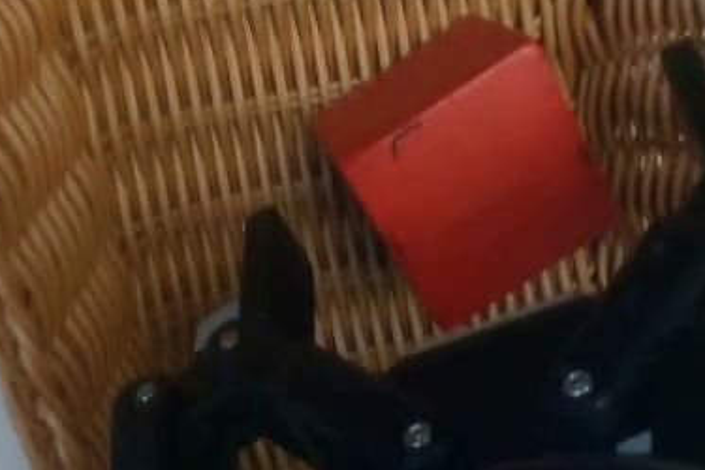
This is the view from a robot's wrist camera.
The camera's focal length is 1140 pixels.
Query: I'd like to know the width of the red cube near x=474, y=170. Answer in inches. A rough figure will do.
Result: That'd be about 2 inches.
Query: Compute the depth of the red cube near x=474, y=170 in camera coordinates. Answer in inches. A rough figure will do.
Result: It's about 10 inches away.
